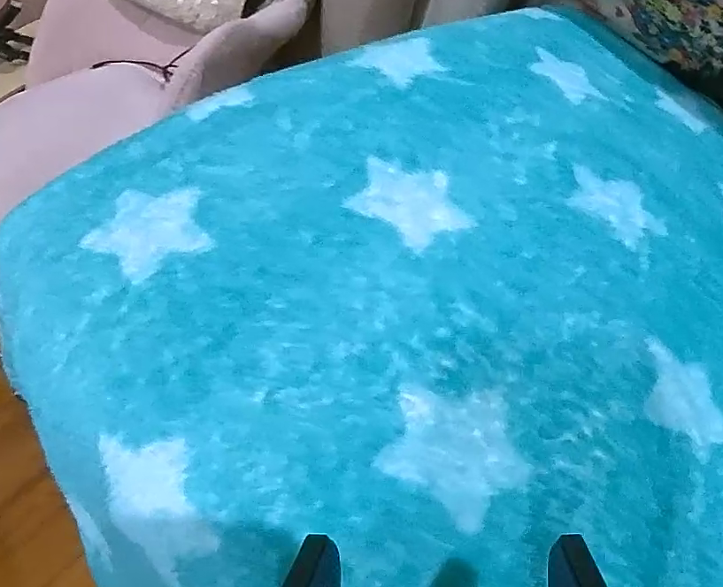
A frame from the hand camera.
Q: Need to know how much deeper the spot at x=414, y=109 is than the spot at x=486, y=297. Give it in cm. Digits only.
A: 6.4
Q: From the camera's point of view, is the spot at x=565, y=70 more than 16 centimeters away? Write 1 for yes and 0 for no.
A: 1
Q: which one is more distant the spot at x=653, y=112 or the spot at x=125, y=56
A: spot at x=125, y=56
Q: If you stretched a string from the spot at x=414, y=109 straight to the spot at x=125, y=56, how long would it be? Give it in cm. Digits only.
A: 80.3
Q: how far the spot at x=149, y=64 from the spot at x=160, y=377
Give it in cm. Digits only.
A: 85.5
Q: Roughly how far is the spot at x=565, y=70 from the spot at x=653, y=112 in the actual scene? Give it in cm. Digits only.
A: 7.0
